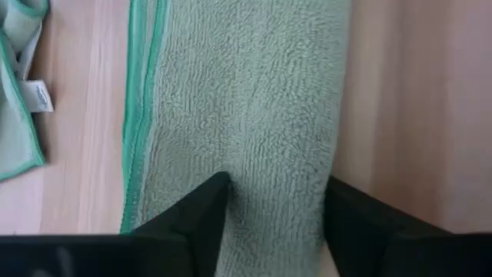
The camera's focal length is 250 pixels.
Want to know: the white tag at column 33, row 91 or the towel at column 236, row 61, nearer the gripper tips? Tell me briefly. The towel — that one's closer.
